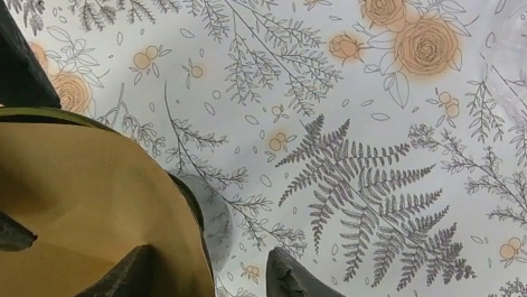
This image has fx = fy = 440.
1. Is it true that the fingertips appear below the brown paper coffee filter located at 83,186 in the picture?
Yes
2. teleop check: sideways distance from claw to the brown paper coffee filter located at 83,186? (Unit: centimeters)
Left: 3.7 cm
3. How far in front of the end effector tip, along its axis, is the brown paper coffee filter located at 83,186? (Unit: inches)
About 0.3 in
